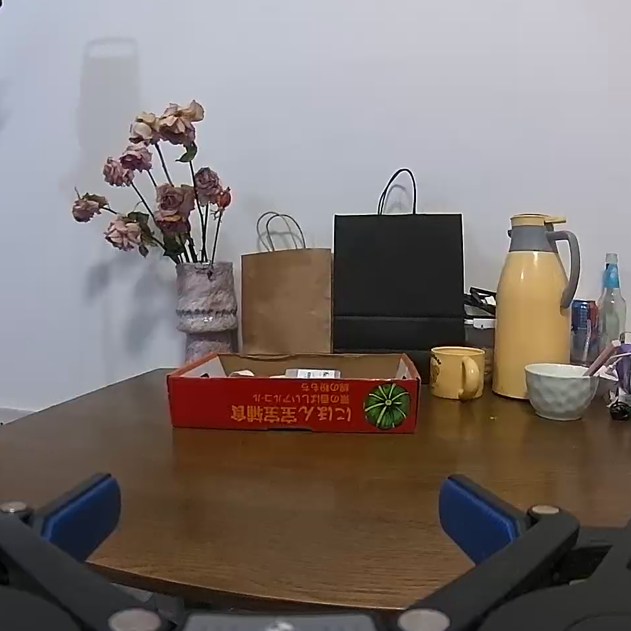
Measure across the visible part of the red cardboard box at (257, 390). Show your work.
Actual span ≈ 32.9 cm
Edge pixels: (166, 389), (420, 394)
Span in the image = √((420 - 166)² + (394 - 389)²) = 254 px
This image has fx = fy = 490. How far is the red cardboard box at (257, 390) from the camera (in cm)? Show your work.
Distance from the camera = focal length · actual span / span in the image = 490 · 32.9 / 254 = 63.5 cm
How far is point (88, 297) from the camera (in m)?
1.226
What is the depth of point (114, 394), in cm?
86.6
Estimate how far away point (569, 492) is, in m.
0.400
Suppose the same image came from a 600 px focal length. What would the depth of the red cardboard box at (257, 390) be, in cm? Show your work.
Distance from the camera = focal length · actual span / span in the image = 600 · 32.9 / 254 = 77.7 cm
